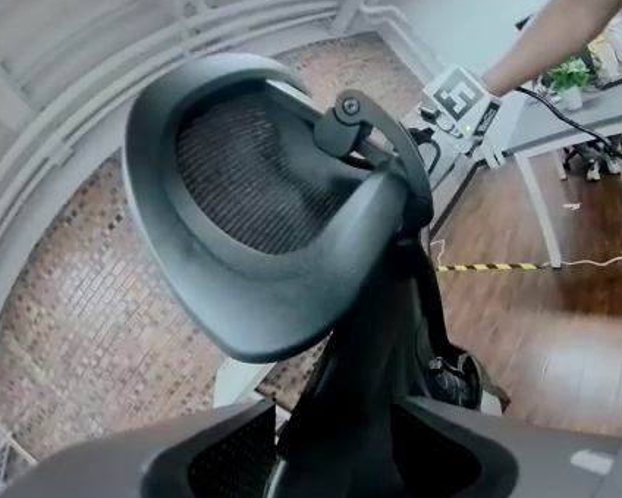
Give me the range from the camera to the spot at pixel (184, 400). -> 120.2 centimetres.
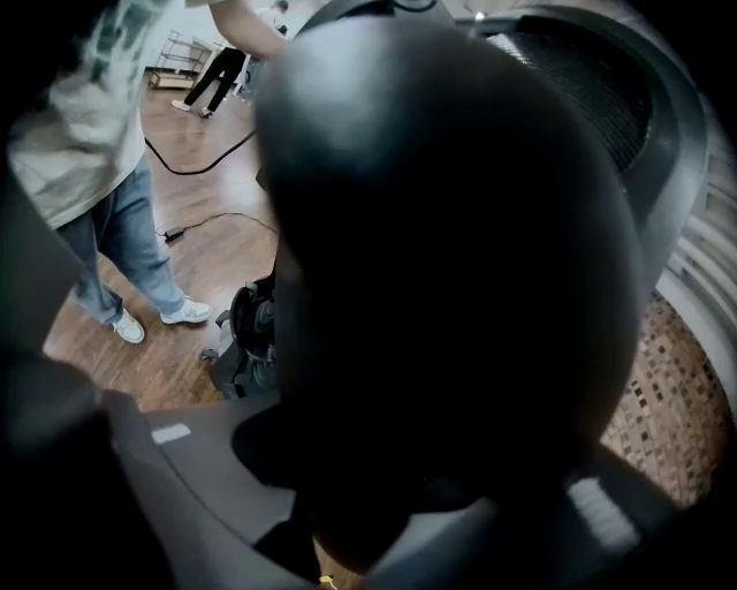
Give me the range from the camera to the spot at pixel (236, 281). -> 95.8 centimetres.
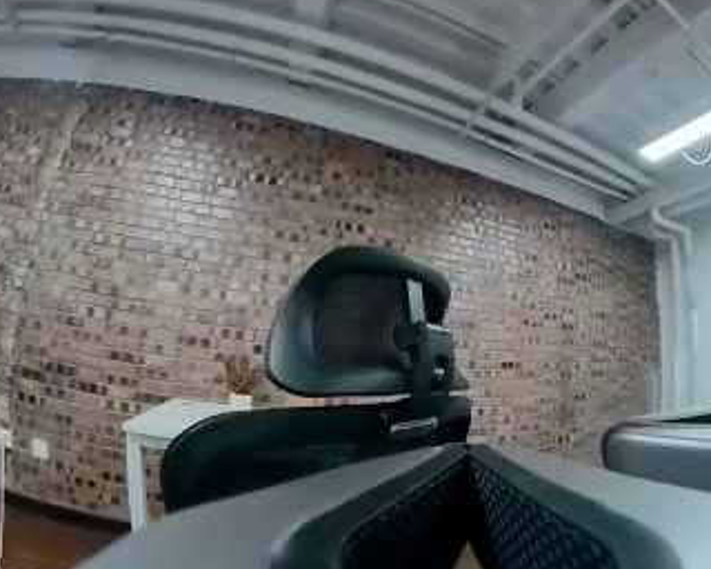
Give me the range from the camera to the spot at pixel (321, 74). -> 180.5 centimetres.
